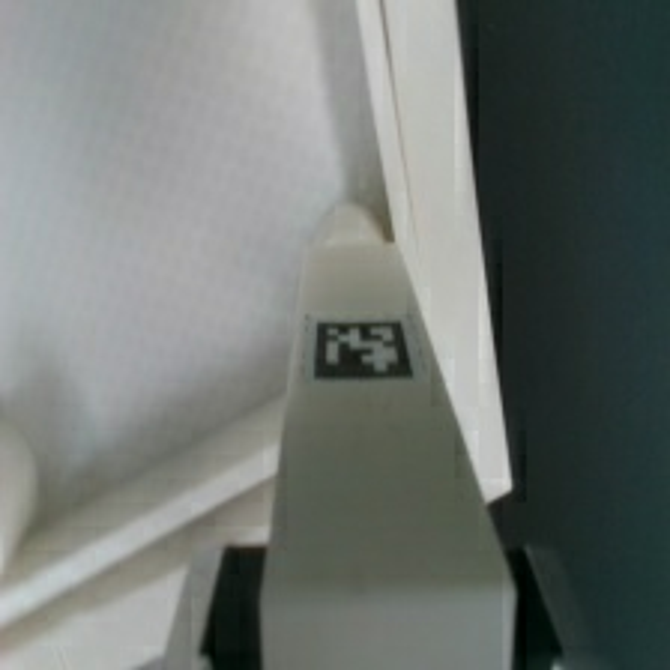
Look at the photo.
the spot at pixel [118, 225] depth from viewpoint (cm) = 18.8
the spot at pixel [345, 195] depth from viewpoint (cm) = 18.3
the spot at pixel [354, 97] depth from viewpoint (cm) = 17.5
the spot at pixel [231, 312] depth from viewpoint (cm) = 19.3
